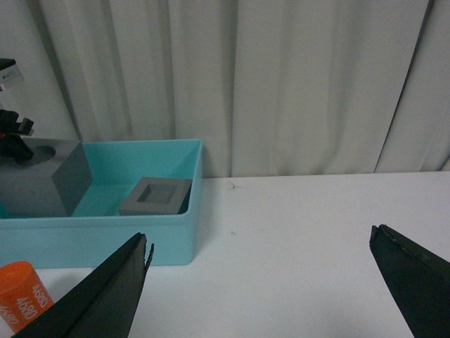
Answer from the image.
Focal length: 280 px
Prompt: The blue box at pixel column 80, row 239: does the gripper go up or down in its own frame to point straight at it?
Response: Move down.

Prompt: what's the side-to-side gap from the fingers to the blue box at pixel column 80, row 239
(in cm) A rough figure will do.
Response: About 21cm left, I think.

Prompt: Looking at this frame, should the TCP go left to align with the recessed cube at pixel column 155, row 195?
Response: Yep

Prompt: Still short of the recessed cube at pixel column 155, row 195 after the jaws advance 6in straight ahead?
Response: Yep

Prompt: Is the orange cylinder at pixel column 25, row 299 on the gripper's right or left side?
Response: Left, no doubt.

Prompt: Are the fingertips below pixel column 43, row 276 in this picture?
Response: Nope.

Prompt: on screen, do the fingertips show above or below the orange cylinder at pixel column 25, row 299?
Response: In the picture, the fingertips are above the orange cylinder at pixel column 25, row 299.

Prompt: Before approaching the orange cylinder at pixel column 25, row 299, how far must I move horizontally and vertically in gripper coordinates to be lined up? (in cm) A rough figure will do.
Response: Move 23cm left and 20cm down.

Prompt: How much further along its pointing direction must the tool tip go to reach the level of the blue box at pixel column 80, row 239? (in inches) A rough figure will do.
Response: 8in.

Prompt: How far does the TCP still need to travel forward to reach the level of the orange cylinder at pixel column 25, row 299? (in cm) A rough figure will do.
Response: Around 12cm to go.

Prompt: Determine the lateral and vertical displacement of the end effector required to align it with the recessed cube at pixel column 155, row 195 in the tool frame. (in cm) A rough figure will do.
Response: Move 12cm left and 19cm down.

